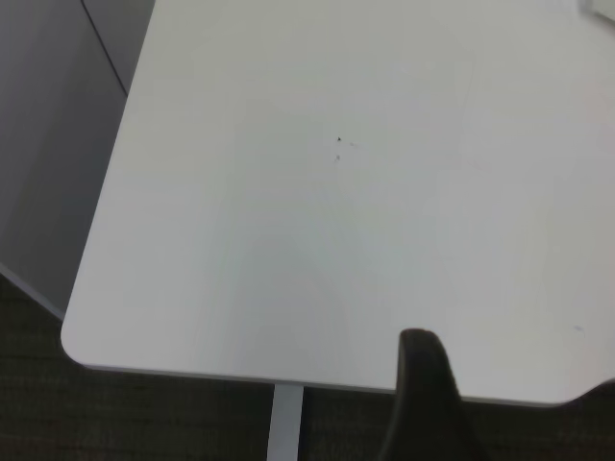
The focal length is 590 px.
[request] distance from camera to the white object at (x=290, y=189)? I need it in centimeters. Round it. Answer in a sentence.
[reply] Along the camera's viewing axis, the white object at (x=290, y=189) is 54 centimeters out.
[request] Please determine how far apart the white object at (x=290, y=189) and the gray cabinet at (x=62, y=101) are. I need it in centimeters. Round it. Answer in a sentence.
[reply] The real-world distance between the white object at (x=290, y=189) and the gray cabinet at (x=62, y=101) is approximately 58 centimeters.
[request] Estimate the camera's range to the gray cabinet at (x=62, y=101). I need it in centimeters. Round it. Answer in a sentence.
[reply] In camera coordinates, the gray cabinet at (x=62, y=101) has a depth of 94 centimeters.
